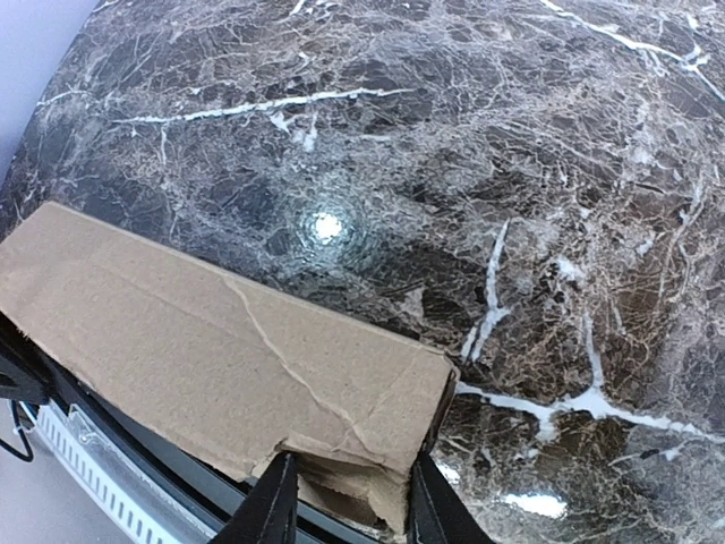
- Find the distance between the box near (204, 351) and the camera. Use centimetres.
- 10.2 cm
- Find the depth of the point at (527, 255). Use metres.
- 0.178 m
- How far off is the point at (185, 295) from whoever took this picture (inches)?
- 4.5 in
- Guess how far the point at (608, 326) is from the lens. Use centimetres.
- 15.9 cm
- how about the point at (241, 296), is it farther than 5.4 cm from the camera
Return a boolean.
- true
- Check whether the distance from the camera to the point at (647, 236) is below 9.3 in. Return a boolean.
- true
